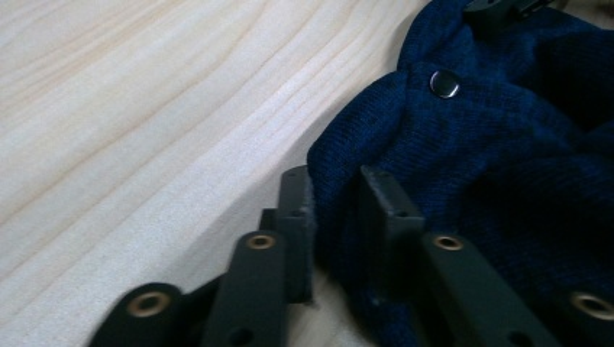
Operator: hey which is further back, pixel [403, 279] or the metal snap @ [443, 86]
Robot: metal snap @ [443, 86]
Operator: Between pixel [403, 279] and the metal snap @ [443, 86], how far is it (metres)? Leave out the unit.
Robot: 0.066
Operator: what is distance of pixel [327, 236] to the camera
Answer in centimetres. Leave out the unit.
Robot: 8.9
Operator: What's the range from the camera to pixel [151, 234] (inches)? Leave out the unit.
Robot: 4.0
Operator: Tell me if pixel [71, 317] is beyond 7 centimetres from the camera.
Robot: yep
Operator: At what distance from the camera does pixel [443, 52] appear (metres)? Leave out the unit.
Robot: 0.126
